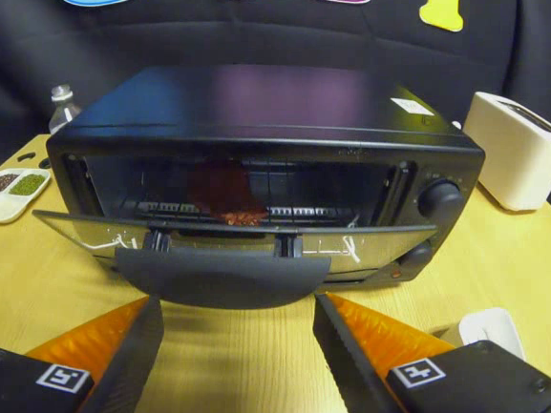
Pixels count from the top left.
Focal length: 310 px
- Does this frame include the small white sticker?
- Yes.
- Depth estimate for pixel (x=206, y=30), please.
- 22.1 inches or so.
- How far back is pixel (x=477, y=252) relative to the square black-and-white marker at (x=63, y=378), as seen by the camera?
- About 11.7 inches.
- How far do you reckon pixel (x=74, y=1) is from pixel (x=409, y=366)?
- Best guess: 32.0 inches.
